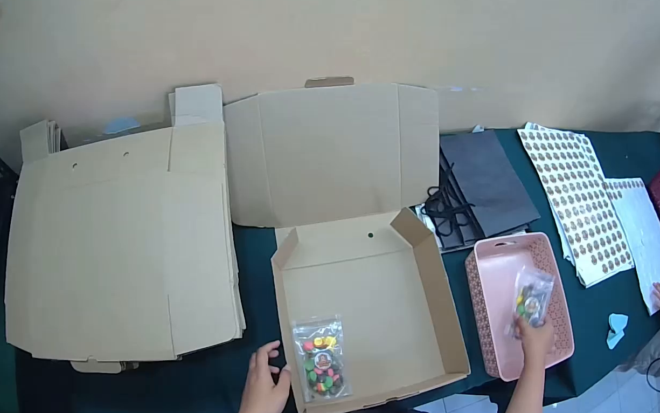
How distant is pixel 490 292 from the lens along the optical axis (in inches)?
27.35

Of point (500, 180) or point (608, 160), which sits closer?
point (500, 180)

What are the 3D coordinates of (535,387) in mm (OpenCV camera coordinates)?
(356, 319, 430)

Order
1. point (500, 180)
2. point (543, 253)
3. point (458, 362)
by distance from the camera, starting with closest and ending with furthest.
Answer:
point (458, 362) < point (543, 253) < point (500, 180)

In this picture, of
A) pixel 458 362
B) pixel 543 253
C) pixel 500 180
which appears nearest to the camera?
pixel 458 362

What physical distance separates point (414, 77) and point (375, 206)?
311 millimetres

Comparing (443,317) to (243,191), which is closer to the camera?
(443,317)

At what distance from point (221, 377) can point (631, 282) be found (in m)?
1.181

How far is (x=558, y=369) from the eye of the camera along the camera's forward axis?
62.4 centimetres

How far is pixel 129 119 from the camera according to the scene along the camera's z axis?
23.58 inches

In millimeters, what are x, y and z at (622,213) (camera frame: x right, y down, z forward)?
(1026, 28, 818)

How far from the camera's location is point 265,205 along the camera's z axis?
2.359ft

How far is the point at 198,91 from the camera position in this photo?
561mm

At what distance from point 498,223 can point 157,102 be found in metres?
0.819

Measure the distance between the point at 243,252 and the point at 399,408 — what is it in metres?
0.464

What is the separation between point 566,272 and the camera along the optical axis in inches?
27.60

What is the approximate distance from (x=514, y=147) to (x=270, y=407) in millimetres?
916

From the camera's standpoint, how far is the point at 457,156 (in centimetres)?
82.5

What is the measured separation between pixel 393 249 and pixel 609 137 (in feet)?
3.751

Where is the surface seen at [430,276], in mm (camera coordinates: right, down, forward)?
(210, 148, 661)

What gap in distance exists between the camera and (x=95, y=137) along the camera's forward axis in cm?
61.1

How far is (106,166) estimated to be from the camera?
0.495m
